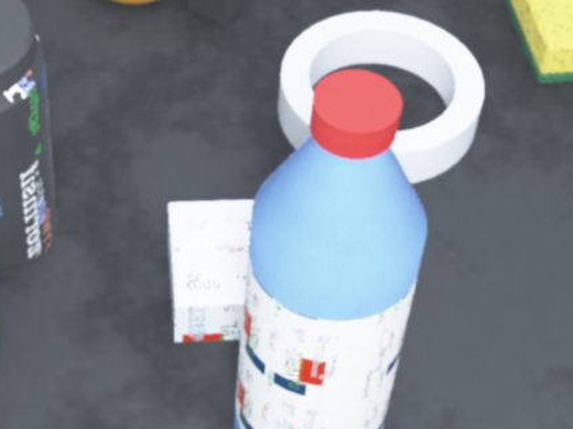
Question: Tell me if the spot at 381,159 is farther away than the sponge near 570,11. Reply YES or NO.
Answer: NO.

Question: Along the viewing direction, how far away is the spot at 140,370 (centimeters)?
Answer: Approximately 66.3 cm.

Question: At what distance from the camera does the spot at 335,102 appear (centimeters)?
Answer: The depth is 49.8 cm.

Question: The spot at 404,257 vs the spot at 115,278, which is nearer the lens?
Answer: The spot at 404,257 is nearer the lens.

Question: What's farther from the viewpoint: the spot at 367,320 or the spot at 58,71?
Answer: That's the spot at 58,71.

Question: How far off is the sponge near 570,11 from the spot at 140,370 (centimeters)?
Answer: ~31.6 cm

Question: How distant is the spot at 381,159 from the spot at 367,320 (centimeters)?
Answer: approx 6.7 cm

